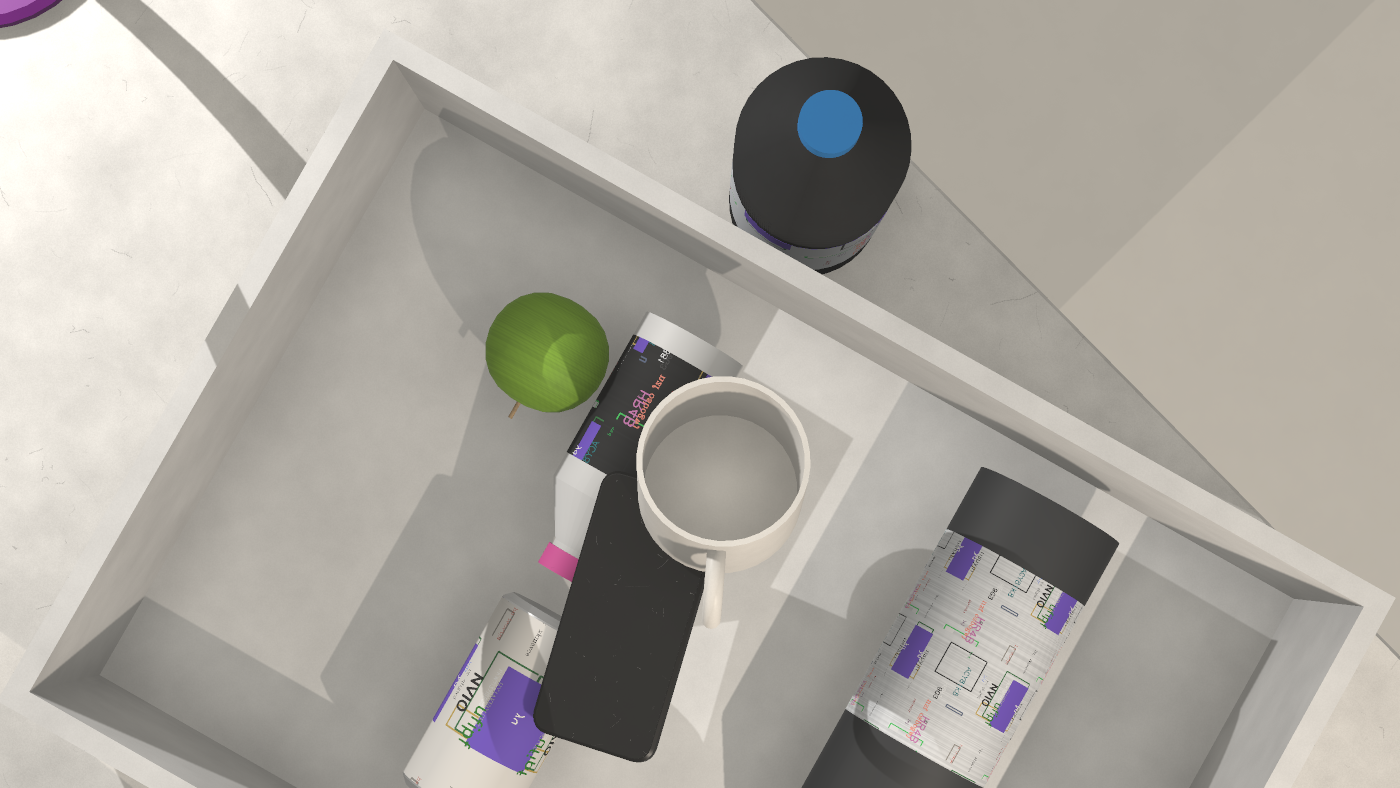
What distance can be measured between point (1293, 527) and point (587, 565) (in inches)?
46.75

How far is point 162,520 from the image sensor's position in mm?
1513

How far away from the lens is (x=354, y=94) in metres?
1.43

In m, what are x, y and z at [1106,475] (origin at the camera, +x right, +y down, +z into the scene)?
(0.220, 0.044, 1.492)

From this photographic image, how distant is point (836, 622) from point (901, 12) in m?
1.09

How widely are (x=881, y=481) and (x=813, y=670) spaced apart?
11.5cm

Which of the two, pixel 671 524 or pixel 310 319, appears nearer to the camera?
pixel 671 524

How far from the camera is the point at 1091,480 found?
156.6cm

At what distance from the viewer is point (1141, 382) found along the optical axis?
2540 millimetres

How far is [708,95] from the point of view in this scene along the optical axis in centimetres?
160.4

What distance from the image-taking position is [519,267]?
1.60 metres

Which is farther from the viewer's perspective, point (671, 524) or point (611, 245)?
point (611, 245)

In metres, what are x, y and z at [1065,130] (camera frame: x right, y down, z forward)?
(0.338, -0.244, 2.552)

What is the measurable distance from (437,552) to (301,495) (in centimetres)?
8.5

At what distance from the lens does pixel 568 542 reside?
1.54 meters

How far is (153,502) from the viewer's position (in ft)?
4.79
